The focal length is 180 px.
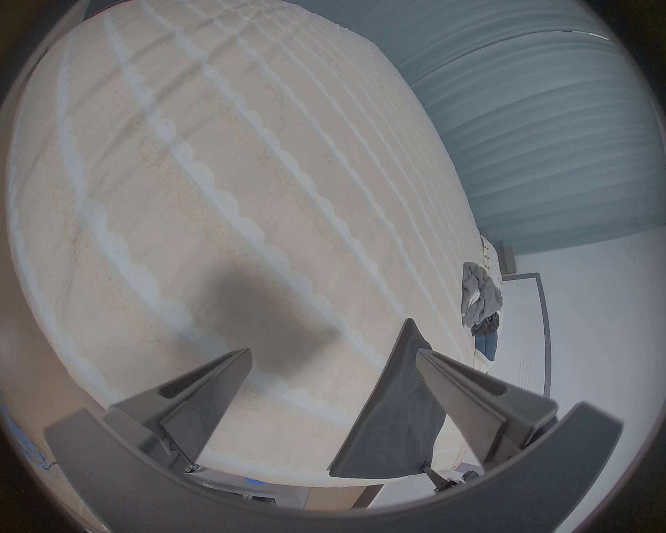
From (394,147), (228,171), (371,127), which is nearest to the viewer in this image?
(228,171)

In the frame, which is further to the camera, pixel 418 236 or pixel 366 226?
pixel 418 236

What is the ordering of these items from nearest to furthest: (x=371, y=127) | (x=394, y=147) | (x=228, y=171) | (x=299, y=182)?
(x=228, y=171) → (x=299, y=182) → (x=371, y=127) → (x=394, y=147)

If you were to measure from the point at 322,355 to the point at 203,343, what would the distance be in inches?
3.87

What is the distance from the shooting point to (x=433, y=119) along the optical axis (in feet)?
3.10

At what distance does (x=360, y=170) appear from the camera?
0.22 meters

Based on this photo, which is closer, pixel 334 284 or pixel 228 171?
pixel 228 171

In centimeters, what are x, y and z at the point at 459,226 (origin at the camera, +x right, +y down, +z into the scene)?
(48.5, -15.4, 59.3)

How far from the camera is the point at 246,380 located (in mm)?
108

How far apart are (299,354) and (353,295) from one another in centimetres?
8.1

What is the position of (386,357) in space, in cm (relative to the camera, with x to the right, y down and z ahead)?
(7.0, 11.6, 21.2)

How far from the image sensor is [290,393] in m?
0.13

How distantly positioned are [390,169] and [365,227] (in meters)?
0.15

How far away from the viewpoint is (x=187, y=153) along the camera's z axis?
96 mm

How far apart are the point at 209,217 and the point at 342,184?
146 mm

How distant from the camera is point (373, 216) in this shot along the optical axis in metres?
0.23

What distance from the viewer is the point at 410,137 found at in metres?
0.40

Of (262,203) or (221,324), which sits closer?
(221,324)

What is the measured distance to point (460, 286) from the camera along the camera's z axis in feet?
1.58

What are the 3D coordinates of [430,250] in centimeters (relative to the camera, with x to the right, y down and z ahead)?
(20.3, -3.4, 34.3)

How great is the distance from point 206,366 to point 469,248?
92.8 centimetres

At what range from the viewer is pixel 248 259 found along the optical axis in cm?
12.3

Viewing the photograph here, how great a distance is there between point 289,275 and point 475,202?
5.542 feet
